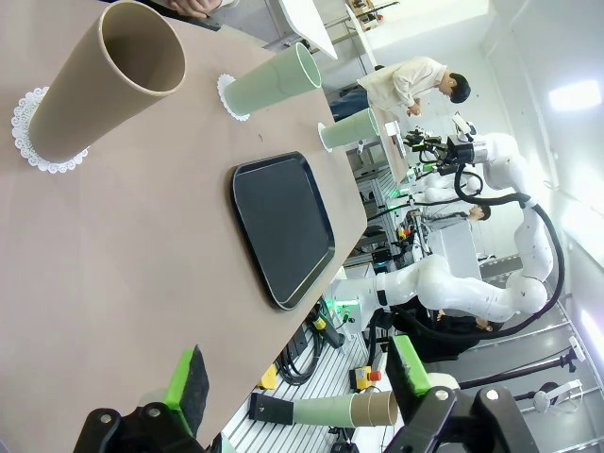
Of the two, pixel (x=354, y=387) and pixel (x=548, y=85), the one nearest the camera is pixel (x=354, y=387).
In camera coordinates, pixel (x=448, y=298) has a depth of 93.0 centimetres.
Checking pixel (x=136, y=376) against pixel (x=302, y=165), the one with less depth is pixel (x=136, y=376).
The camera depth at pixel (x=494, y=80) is 404.1 centimetres.
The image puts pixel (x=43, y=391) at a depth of 20.8 centimetres.
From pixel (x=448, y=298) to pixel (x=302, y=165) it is 57.3 centimetres.
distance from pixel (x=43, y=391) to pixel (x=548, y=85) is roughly 435.1 centimetres
